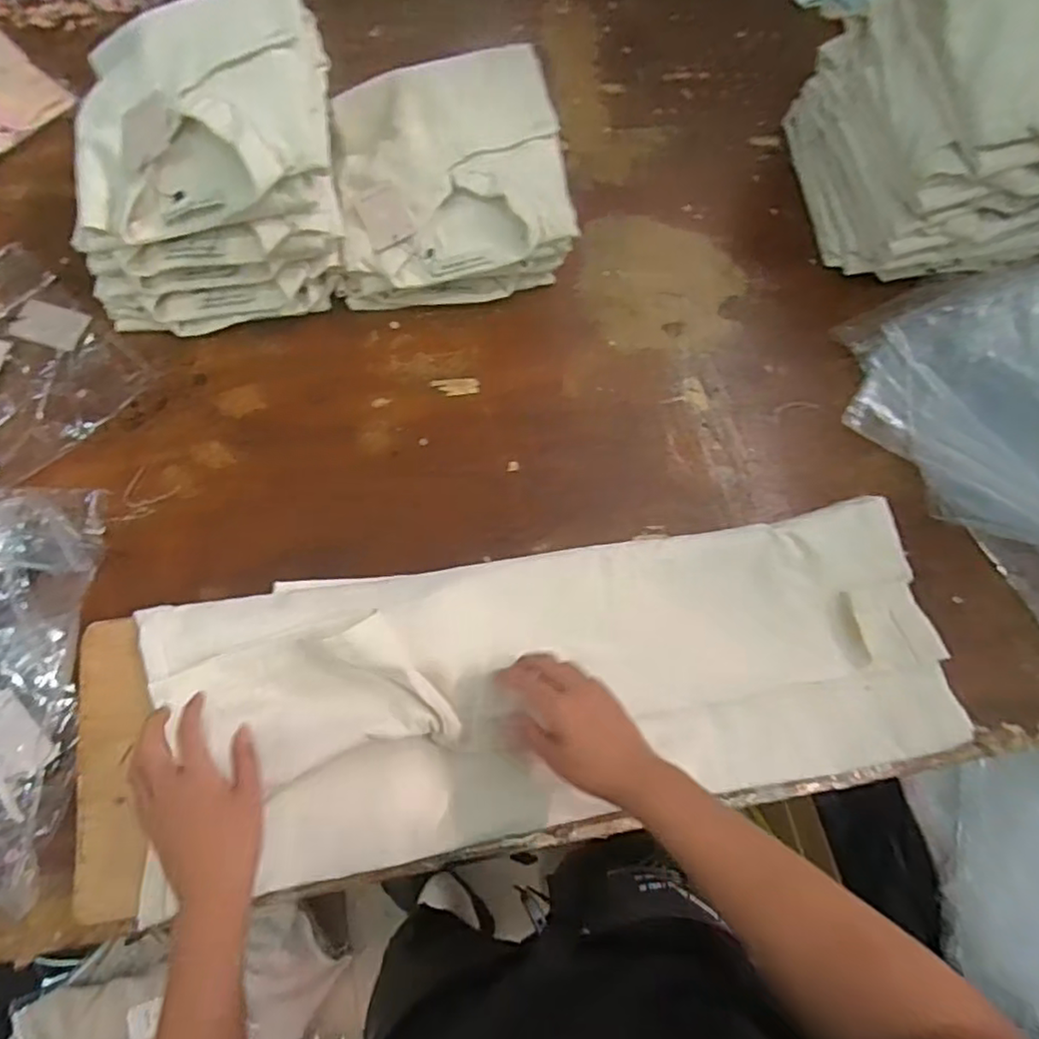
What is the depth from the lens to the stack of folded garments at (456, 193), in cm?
76.1
